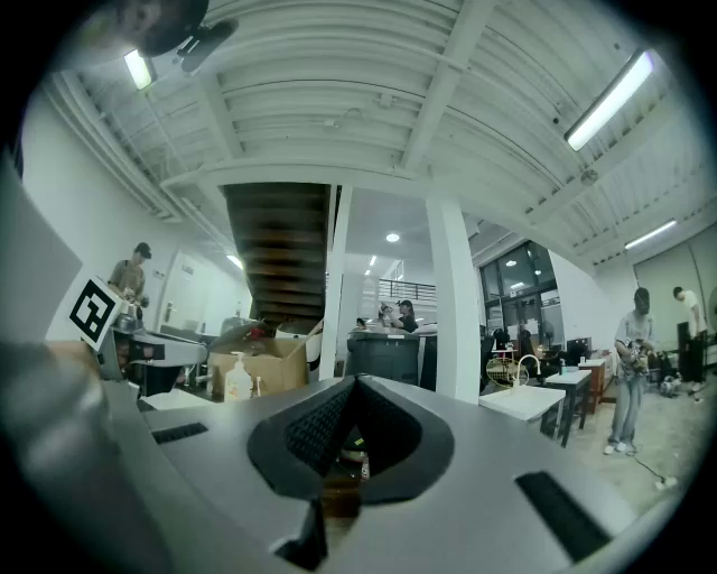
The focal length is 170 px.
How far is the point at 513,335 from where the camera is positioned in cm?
406.7

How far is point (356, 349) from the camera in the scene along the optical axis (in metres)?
1.234

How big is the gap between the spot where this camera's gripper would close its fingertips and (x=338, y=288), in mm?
1110

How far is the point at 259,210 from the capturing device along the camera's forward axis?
169.2 cm

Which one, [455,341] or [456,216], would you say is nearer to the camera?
[455,341]

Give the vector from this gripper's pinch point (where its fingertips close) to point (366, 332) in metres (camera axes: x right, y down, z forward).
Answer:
(0.066, 0.267, 1.107)

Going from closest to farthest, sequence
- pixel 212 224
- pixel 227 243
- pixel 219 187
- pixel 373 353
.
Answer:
pixel 373 353 → pixel 219 187 → pixel 212 224 → pixel 227 243

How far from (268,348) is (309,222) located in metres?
1.457

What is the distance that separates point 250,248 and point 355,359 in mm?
2003

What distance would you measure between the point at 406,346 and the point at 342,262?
0.817 meters

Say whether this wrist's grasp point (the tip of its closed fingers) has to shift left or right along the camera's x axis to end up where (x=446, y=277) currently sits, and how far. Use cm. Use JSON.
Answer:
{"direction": "right", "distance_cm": 66.9}

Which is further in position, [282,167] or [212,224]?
[212,224]

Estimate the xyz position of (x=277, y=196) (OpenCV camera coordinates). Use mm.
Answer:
(-892, -1009, 1611)

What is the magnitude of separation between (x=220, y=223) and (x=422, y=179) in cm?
288.3

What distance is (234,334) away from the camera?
1.054m

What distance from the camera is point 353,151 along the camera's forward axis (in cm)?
133.7

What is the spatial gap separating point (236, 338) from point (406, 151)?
6.982 feet

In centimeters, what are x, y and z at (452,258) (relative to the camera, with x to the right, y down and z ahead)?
(69.2, -22.6, 115.2)

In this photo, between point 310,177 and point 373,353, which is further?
point 310,177

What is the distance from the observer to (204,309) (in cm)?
257.2

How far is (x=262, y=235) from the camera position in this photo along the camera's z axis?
1920mm

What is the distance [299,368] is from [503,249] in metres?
7.532

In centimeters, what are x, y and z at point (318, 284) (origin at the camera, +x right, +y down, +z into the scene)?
(-59.2, -6.8, 245.0)

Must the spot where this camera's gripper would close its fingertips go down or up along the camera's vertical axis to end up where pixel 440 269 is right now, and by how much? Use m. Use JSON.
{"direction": "up", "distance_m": 0.208}

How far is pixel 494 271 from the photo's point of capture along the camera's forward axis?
19.154ft

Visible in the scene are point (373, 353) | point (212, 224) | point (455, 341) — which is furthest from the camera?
point (212, 224)

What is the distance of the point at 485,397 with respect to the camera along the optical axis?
3.429 ft
